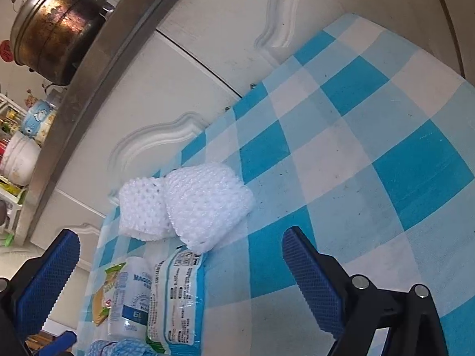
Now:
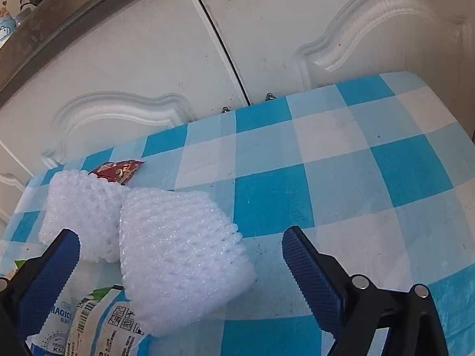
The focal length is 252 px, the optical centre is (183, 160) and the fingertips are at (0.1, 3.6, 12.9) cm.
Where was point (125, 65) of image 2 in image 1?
[146, 105]
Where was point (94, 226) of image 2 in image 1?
[153, 209]
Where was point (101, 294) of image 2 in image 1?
[168, 256]
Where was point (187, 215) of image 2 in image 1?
[205, 175]
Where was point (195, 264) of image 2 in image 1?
[216, 200]
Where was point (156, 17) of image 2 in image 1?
[151, 65]
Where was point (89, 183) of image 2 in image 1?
[143, 183]
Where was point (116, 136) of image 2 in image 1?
[159, 159]
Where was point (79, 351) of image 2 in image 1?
[158, 298]
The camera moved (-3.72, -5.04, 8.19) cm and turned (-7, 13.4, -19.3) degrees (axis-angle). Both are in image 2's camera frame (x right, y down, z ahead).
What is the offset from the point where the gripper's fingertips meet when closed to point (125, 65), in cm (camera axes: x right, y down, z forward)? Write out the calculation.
Same point in image 1: (146, 105)
Lens distortion: too large to triangulate
Estimated depth ≈ 25.7 cm
Right of the camera ≈ -6.3 cm
Down from the camera ≈ -10.4 cm
Offset = (right, down, depth) − fingertips = (-6.3, -10.4, 25.7) − (0.1, 3.6, 12.9) = (-6.4, -14.0, 12.8) cm
Between the fingers? no
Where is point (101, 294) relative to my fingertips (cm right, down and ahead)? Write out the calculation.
Same point in image 1: (168, 256)
Lens distortion: too large to triangulate
Estimated depth ≈ 16.1 cm
Right of the camera ≈ -6.1 cm
Down from the camera ≈ 10.0 cm
Offset = (right, down, depth) − fingertips = (-6.1, 10.0, 16.1) − (0.1, 3.6, 12.9) = (-6.2, 6.4, 3.2) cm
Between the fingers? no
